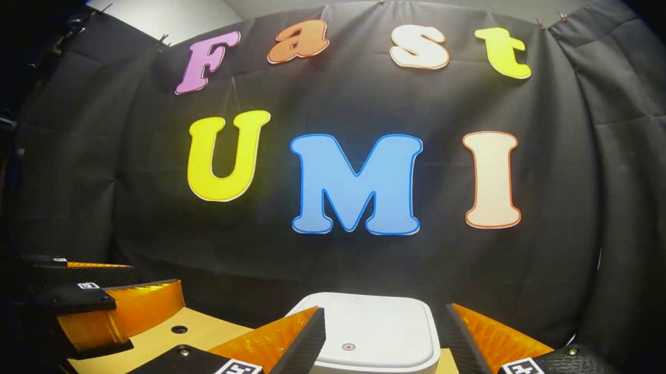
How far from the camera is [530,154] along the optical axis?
530 mm

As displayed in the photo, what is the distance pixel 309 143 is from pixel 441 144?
346mm

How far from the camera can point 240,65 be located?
711 mm

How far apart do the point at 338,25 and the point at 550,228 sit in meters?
0.997

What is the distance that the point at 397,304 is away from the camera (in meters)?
0.338

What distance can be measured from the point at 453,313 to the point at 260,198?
62.7cm

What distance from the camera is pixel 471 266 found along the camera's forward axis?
0.555m

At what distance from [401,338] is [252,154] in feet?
2.007

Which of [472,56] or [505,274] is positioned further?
[472,56]

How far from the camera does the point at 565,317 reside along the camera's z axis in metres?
0.399

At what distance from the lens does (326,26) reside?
67.8cm

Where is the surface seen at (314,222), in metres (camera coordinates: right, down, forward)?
(-0.051, 0.104, 0.647)

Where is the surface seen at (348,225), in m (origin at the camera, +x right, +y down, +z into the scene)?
(0.039, 0.112, 0.633)

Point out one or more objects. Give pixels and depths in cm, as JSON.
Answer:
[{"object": "bin", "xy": [370, 362], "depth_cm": 19.5}]

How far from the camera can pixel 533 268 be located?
0.496 meters

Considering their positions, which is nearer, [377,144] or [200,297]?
[377,144]

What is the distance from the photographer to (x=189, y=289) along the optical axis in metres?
0.700

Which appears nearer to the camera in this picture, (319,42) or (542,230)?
(542,230)
